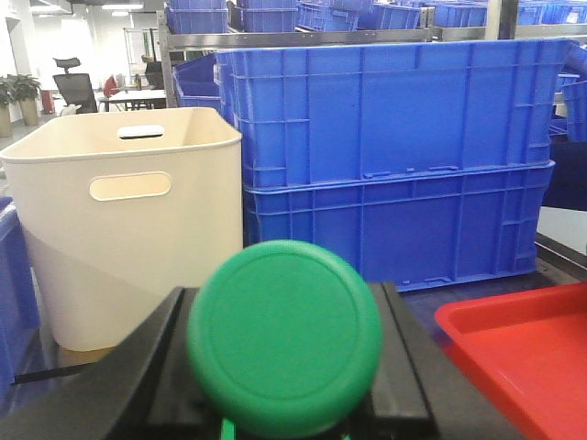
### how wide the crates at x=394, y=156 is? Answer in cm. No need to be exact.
approximately 15 cm

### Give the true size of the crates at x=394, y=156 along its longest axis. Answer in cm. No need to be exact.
approximately 40 cm

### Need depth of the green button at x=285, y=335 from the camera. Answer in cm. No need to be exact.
approximately 8 cm

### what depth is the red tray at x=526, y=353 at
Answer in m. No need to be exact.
approximately 0.49 m

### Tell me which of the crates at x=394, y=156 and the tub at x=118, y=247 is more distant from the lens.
the crates

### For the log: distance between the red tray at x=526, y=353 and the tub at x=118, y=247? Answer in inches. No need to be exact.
approximately 18 in

